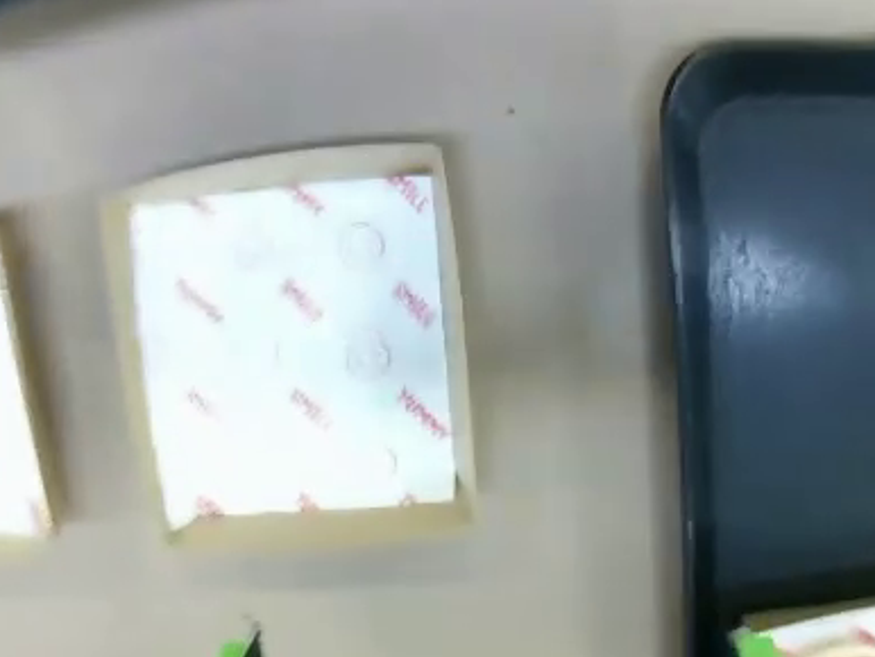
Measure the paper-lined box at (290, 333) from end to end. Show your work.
Actual size ≈ 16.1 cm
Endpoints: (270, 154), (315, 541)
Apparent size = √((315 − 270)² + (541 − 154)²) = 390 px
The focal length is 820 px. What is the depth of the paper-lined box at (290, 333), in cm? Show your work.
Distance from the camera = focal length × actual size ÷ apparent size = 820 × 16.1 ÷ 390 = 33.9 cm
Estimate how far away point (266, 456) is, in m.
0.337
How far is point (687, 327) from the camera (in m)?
0.298
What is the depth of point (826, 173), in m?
0.293
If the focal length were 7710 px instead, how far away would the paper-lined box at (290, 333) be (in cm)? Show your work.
Distance from the camera = focal length × actual size ÷ apparent size = 7710 × 16.1 ÷ 390 = 318.3 cm
